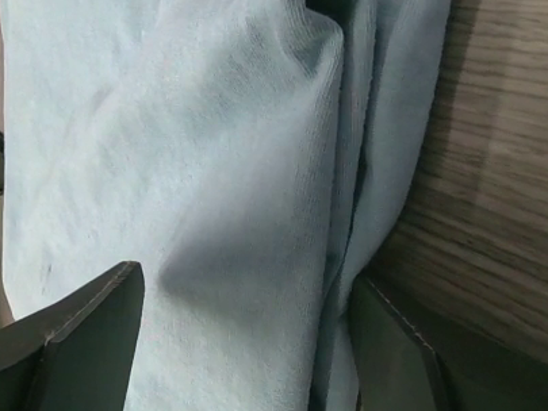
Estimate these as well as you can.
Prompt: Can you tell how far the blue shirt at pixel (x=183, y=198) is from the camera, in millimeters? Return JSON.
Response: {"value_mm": 163}

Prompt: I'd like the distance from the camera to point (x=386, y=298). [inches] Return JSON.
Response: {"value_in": 4.5}

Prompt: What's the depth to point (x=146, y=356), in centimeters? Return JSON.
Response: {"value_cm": 17.8}

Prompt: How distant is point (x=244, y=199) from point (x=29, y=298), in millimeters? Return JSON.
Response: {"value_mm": 205}

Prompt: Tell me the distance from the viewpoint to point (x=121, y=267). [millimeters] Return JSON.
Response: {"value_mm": 136}

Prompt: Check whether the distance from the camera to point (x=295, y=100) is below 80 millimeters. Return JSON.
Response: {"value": false}

